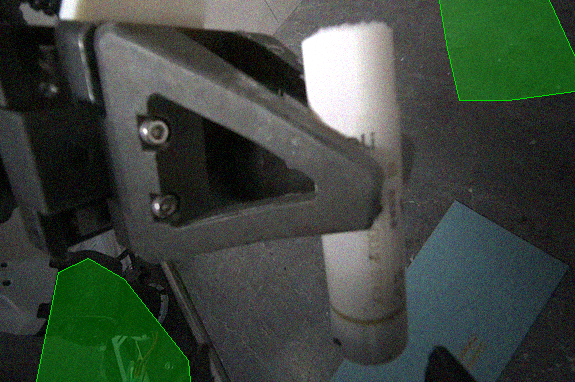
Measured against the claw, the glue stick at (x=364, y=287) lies right.
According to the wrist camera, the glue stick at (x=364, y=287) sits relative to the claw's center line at 0.9 in up.
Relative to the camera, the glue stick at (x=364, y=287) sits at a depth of 3.5 in.
